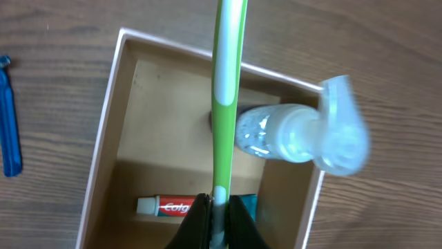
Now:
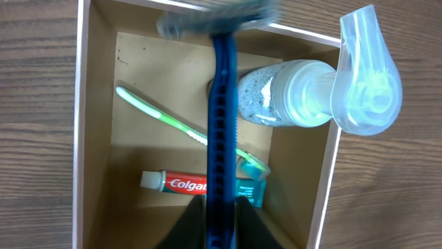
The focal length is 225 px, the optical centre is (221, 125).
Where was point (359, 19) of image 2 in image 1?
[336, 86]
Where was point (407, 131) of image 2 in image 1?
[392, 172]
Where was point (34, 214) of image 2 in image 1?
[36, 218]
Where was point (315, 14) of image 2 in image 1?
[311, 60]
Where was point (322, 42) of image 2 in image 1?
[312, 90]
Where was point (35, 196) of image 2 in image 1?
[40, 201]
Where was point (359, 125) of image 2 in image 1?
[333, 167]
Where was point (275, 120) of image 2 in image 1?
[267, 152]
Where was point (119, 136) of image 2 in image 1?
[124, 151]
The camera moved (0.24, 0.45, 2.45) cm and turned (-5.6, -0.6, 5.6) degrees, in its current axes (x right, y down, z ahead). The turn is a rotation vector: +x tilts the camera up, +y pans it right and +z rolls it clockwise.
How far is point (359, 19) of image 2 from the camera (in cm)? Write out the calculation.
Same point in image 1: (336, 86)
Lens distortion: small
Corrected for the turn = (336, 86) rotated by (5.6, 0.6, -5.6) degrees = (336, 51)
Shift in y = 51 − 19 = 32 px
Pixels from centre = 51 − 125 = -74 px
Depth = (focal length × move down − pixels from centre × move ahead) / shift = (225 × 0.45 − (-74) × 2.45) / 32 = (101.25 − (-181.3)) / 32 = 282.55 / 32 = 8.8 cm
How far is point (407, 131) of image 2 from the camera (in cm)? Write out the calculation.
Same point in image 1: (392, 172)
Lens distortion: small
Corrected for the turn = (392, 172) rotated by (5.6, 0.6, -5.6) degrees = (396, 133)
Shift in x = 396 − 407 = -11 px
Pixels from centre = 396 − 221 = 175 px
Depth = (focal length × move right − pixels from centre × move ahead) / shift = (225 × 0.24 − 175 × 2.45) / (-11) = (54 − 428.75) / (-11) = -374.75 / (-11) = 34.1 cm
